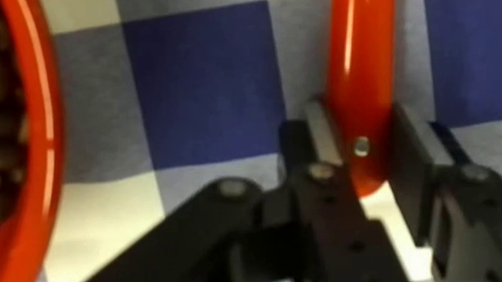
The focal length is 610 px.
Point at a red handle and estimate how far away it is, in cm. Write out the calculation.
Location: (364, 11)
Opposite edges: (331, 28), (393, 30)
Size in pixels = √((393 - 331)² + (30 - 28)²) = 62 px
Physical size ≈ 1.6 cm
Depth = focal length × physical size / size in pixels = 610 × 1.6 / 62 = 15.7 cm
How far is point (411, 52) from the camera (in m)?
0.166
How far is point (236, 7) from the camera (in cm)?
16.5
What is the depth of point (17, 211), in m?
0.149
